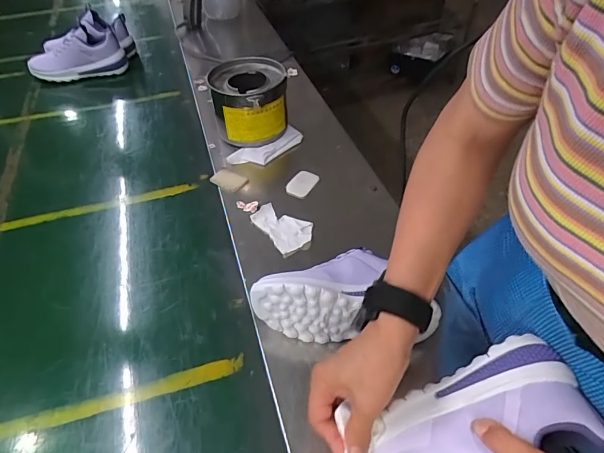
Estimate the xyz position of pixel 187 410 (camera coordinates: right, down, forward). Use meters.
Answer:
(-0.132, 0.210, 0.456)

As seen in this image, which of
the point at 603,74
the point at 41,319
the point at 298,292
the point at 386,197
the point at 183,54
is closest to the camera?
the point at 603,74

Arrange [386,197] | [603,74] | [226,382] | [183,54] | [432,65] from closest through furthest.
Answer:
[603,74] < [226,382] < [386,197] < [183,54] < [432,65]

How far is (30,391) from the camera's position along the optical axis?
1.559 feet

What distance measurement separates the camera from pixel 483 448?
329 mm

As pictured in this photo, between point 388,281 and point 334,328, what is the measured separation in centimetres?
14.1

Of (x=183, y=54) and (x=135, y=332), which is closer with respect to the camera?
(x=135, y=332)

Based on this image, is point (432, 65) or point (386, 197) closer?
point (386, 197)

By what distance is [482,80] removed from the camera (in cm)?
29.7

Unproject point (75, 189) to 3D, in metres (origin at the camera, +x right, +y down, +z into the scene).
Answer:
(-0.433, -0.071, 0.740)

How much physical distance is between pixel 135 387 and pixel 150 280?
0.156 m

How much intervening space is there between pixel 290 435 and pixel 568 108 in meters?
0.379

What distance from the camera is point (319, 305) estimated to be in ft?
1.442

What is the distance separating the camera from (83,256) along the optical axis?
23.69 inches

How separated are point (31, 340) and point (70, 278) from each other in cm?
9.3

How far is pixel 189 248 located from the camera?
0.611 meters

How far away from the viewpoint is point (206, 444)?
0.433 metres

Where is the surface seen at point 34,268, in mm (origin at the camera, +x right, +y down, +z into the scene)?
(-395, 61, 573)

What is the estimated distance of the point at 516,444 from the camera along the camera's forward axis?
311 mm

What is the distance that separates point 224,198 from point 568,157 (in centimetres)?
50.8

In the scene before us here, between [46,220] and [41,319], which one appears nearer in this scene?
[41,319]

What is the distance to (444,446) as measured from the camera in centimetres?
33.7

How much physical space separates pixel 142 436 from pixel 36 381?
6.32 inches
